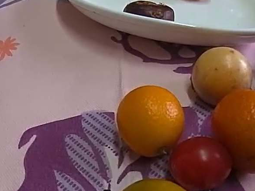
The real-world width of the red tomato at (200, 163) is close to 31mm.
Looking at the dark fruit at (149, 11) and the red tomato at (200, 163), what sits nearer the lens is the red tomato.
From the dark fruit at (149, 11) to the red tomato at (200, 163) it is 133mm.
